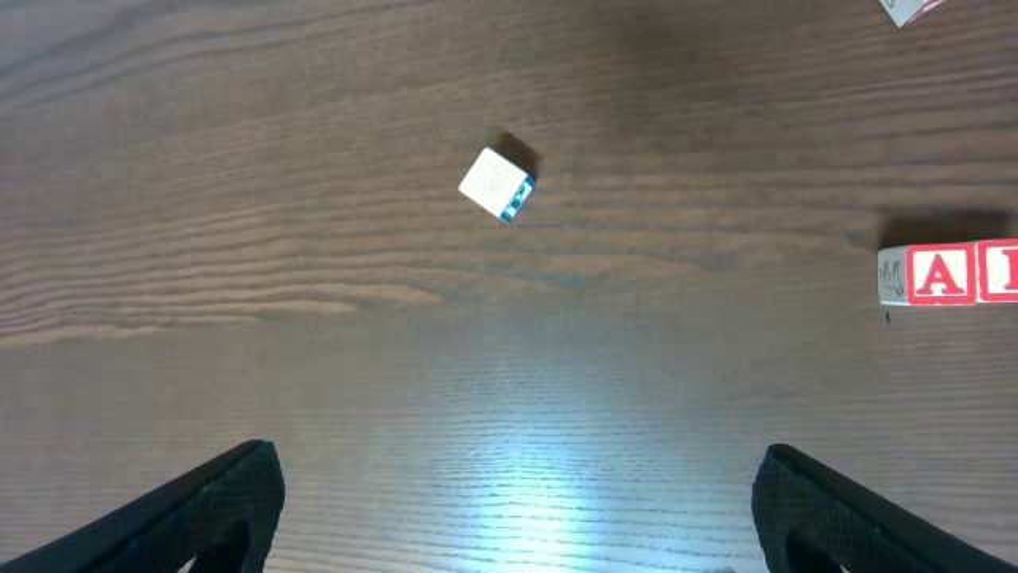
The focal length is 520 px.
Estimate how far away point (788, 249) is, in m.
0.293
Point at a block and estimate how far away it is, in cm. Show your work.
Pixel: (497, 185)
Edges: (482, 207), (511, 163)
Span in the image = √((511 − 482)² + (207 − 163)²) = 53 px
Physical span ≈ 3.0 cm
Depth = focal length × physical span ÷ span in the image = 520 × 3.0 ÷ 53 = 29.4 cm
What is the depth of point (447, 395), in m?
0.335
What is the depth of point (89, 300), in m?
0.396
